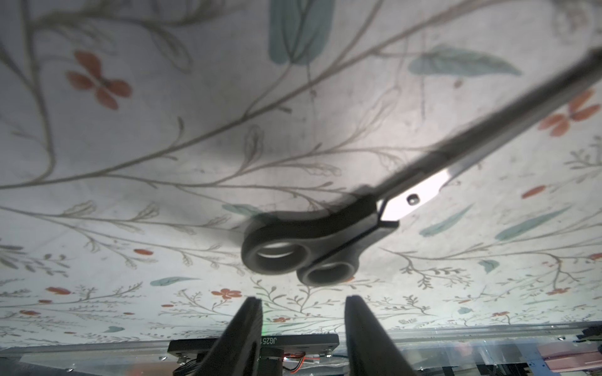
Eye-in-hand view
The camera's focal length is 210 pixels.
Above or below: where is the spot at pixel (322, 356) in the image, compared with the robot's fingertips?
Below.
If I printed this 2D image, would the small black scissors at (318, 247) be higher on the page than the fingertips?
Yes.
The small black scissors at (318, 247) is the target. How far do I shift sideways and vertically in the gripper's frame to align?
Right by 0.008 metres; up by 0.025 metres.
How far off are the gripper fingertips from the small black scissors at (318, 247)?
0.028 metres.
